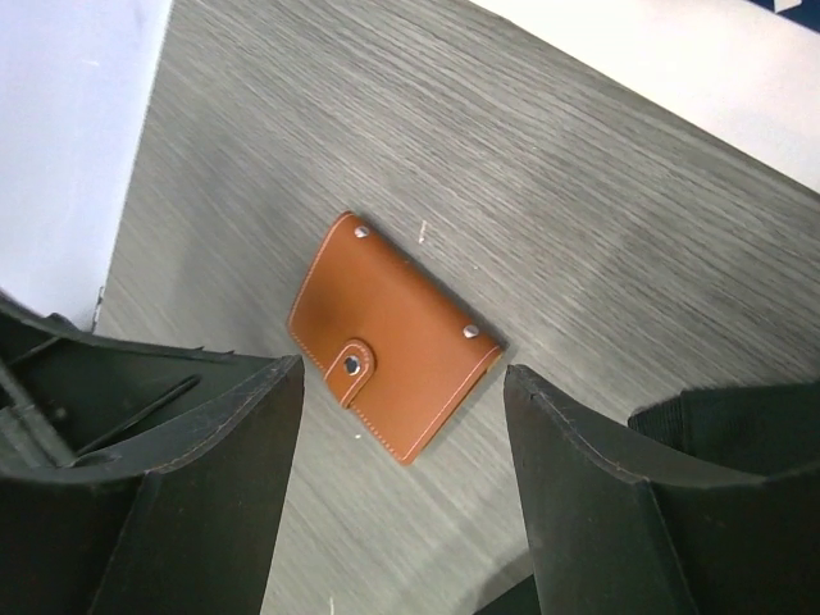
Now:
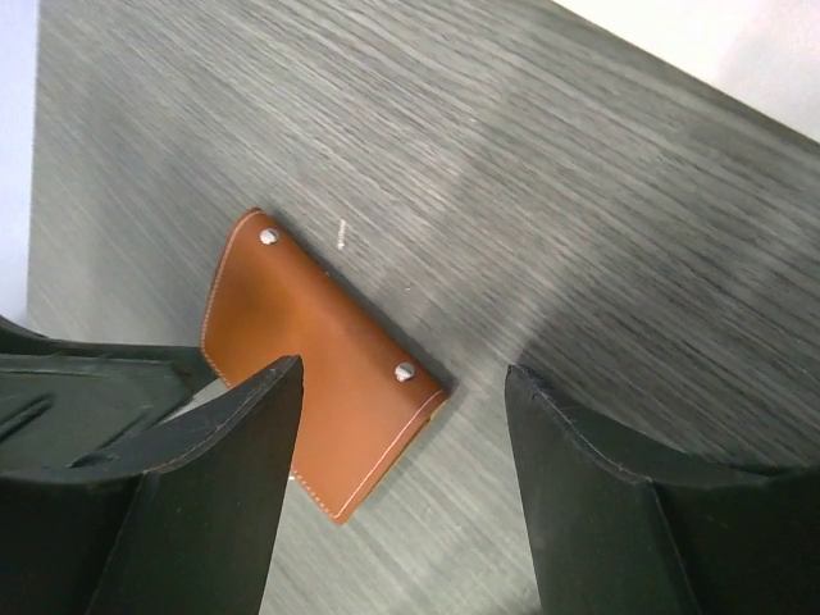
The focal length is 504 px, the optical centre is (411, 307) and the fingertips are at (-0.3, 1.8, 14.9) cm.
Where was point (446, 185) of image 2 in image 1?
[511, 194]
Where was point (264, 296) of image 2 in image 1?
[352, 280]
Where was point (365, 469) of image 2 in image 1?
[428, 420]
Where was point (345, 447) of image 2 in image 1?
[416, 397]
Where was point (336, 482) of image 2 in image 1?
[403, 430]
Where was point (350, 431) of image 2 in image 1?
[421, 383]
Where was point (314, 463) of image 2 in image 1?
[385, 415]
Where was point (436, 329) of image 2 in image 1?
[496, 302]
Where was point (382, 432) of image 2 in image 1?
[445, 384]
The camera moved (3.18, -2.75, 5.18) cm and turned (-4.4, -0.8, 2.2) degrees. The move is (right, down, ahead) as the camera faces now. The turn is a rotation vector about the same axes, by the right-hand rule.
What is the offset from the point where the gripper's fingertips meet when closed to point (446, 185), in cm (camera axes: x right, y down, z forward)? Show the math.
Same point in image 1: (511, 194)
Lens distortion: small
With the camera's turn undone = (511, 194) rotated by (4.4, 0.8, -2.2) degrees = (515, 148)
Parallax in x = 515 - 446 = 69 px
Pixels from centre = 515 - 411 = 104 px
Depth = (focal length * move right - pixels from centre * move ahead) / parallax = (504 * 3.18 - 104 * 5.18) / 69 = (1602.72 - 538.72) / 69 = 1064 / 69 = 15.4 cm
Right of the camera = (x - centre x) * depth / focal length = (446 - 411) * 15.4 / 504 = 1.1 cm
Down from the camera = (y - centre y) * depth / focal length = (185 - 307) * 15.4 / 504 = -3.7 cm
Offset = (right, down, depth) - fingertips = (1.1, -3.7, 15.4) - (-0.3, 1.8, 14.9) = (1.4, -5.5, 0.5) cm
Between the fingers? no
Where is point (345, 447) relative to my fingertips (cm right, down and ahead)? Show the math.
Same point in image 1: (416, 397)
Lens distortion: small
With the camera's turn undone = (416, 397) rotated by (4.4, 0.8, -2.2) degrees = (426, 357)
Parallax in y = 357 - 447 = -90 px
Pixels from centre = 357 - 307 = 50 px
Depth = (focal length * move down - pixels from centre * move ahead) / parallax = (504 * (-2.75) - 50 * 5.18) / (-90) = (-1386 - 259) / (-90) = -1645 / (-90) = 18.3 cm
Right of the camera = (x - centre x) * depth / focal length = (345 - 411) * 18.3 / 504 = -2.4 cm
Down from the camera = (y - centre y) * depth / focal length = (447 - 307) * 18.3 / 504 = 5.1 cm
Offset = (right, down, depth) - fingertips = (-2.4, 5.1, 18.3) - (-0.3, 1.8, 14.9) = (-2.1, 3.3, 3.4) cm
Between the fingers? no
